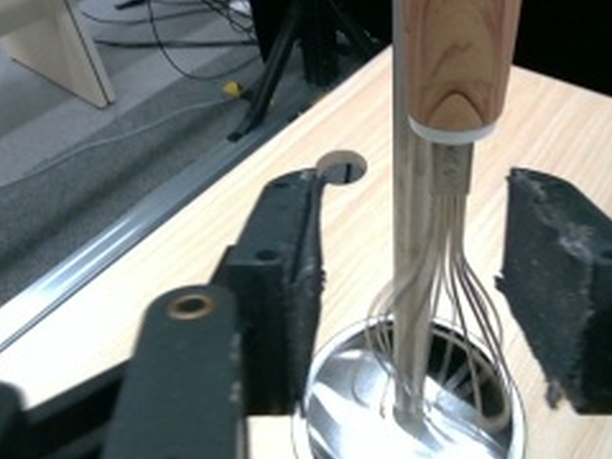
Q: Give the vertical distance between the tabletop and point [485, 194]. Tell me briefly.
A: Its height is 0 mm.
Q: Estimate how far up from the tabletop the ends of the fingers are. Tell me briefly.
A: The tips are 276 mm up.
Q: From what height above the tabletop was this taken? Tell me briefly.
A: It's 359 mm up.
